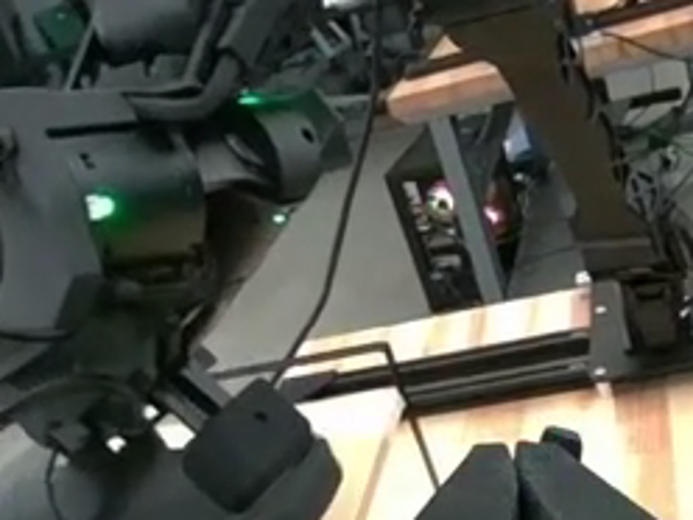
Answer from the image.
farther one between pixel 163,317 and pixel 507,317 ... pixel 507,317
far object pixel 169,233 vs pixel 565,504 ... pixel 169,233
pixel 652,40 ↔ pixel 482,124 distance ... 955 mm
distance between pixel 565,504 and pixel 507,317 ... 872 mm
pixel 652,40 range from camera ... 1850 mm
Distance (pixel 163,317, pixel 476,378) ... 508 mm
